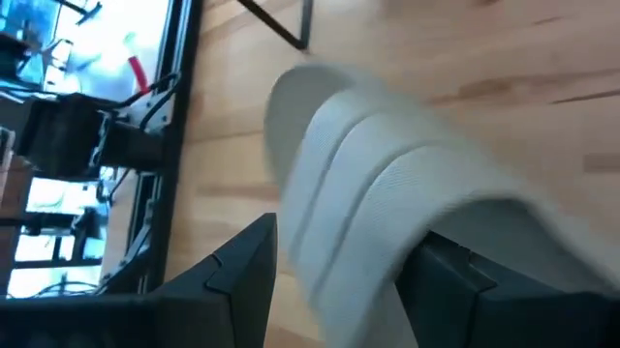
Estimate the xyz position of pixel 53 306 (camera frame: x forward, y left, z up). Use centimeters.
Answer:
(3.3, 2.7, -1.4)

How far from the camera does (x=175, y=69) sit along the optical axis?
452 millimetres

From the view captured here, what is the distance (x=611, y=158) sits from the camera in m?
0.169

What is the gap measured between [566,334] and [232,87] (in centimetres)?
39.2

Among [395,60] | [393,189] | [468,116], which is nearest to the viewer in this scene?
[393,189]

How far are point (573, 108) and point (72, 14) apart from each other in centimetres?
381.2

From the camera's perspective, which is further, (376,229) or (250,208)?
(250,208)

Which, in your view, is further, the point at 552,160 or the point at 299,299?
the point at 299,299

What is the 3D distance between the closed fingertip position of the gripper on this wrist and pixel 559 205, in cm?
15.0

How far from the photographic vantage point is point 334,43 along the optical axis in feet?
0.987

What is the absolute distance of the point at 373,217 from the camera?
0.099 metres

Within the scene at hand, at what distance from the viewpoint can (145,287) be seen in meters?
0.398

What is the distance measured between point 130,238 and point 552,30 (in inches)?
20.42

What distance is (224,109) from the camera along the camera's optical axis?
392mm

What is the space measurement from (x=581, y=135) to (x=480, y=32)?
9.6 centimetres

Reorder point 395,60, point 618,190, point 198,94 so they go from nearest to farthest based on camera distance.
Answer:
point 618,190, point 395,60, point 198,94

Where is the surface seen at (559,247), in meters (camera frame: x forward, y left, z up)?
(0.166, -0.134, -0.039)

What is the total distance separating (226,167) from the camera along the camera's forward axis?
369 mm

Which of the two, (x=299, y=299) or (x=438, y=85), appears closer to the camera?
(x=438, y=85)

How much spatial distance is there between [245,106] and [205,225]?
0.487ft

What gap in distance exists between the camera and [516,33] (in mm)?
208

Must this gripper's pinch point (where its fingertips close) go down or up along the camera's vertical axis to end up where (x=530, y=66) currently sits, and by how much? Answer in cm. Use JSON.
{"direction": "up", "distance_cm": 8.8}

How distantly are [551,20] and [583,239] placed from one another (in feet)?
0.446

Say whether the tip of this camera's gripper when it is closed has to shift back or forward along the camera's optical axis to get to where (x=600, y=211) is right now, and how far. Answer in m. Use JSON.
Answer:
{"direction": "forward", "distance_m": 0.059}

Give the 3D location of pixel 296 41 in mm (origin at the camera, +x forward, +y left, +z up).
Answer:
(311, 12, 133)

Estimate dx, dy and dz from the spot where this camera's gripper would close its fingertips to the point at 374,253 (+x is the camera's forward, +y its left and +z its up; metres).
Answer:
(-0.013, -0.009, -0.006)

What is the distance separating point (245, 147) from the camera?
354mm
